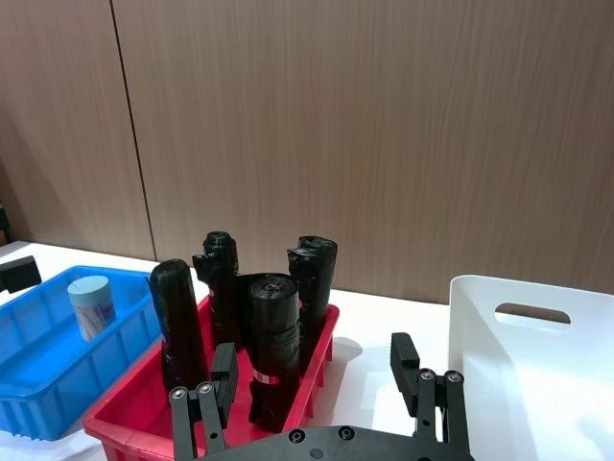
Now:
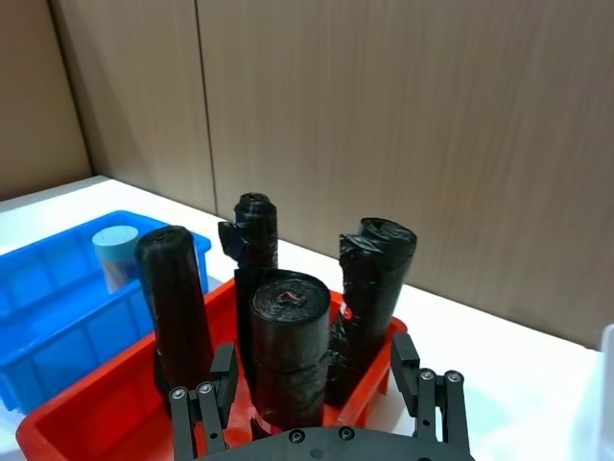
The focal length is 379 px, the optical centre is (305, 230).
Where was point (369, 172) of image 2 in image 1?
[289, 207]
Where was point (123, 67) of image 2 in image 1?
[47, 138]
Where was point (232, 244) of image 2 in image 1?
[205, 270]
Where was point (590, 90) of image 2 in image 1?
[421, 141]
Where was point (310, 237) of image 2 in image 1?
[246, 266]
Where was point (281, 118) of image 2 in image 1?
[212, 172]
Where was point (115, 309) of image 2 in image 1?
[110, 341]
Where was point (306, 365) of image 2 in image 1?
[289, 326]
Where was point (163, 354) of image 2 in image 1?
[172, 358]
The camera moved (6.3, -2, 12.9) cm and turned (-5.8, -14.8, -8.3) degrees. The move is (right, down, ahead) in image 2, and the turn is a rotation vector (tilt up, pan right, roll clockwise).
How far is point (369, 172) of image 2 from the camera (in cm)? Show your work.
Same point in image 1: (289, 207)
Lens distortion: small
Without the rotation = (289, 207) rotated by (5.8, 14.8, 8.3) degrees = (395, 172)
Shift in x = 395 − 369 = 26 px
Pixels from centre = 395 − 305 = 90 px
Depth = (focal length × move right − pixels from centre × move ahead) / shift = (379 × 6.3 − 90 × 12.9) / 26 = (2387.7 − 1161) / 26 = 1226.7 / 26 = 47.2 cm
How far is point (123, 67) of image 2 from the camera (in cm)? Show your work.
Same point in image 1: (47, 138)
Lens distortion: small
Without the rotation = (47, 138) rotated by (5.8, 14.8, 8.3) degrees = (182, 83)
Shift in x = 182 − 123 = 59 px
Pixels from centre = 182 − 305 = -123 px
Depth = (focal length × move right − pixels from centre × move ahead) / shift = (379 × 6.3 − (-123) × 12.9) / 59 = (2387.7 − (-1586.7)) / 59 = 3974.4 / 59 = 67.4 cm
